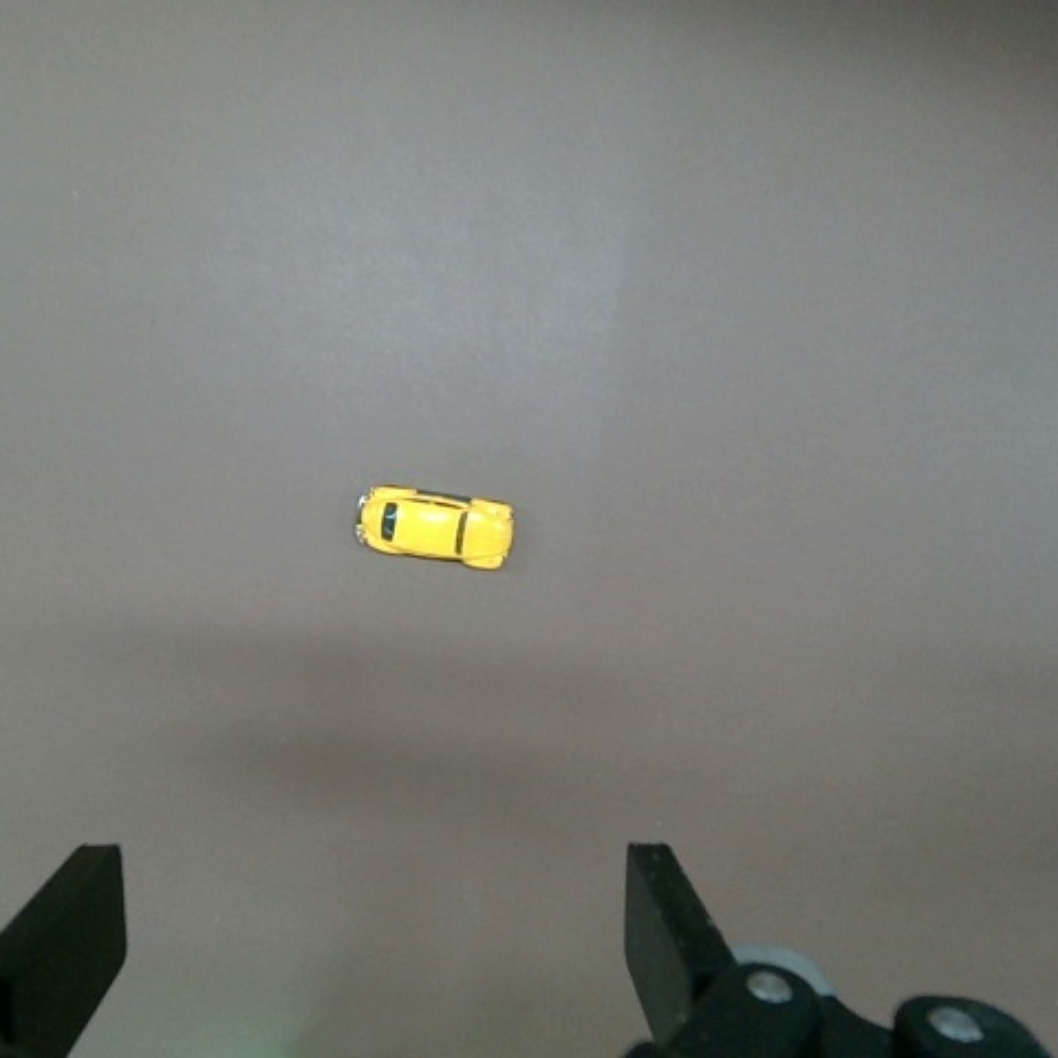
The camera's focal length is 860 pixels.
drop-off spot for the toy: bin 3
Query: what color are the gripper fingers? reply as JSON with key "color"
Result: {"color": "black"}
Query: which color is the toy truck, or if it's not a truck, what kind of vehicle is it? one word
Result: Car
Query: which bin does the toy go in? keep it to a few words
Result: bin 3
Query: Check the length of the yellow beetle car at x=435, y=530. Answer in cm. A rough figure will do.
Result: 11 cm
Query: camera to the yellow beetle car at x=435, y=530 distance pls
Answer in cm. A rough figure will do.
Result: 58 cm
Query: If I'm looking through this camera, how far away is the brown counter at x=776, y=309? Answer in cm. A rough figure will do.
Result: 60 cm
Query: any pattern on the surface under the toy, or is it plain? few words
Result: plain, no pattern
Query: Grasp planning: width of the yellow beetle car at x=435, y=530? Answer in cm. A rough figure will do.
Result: 5 cm
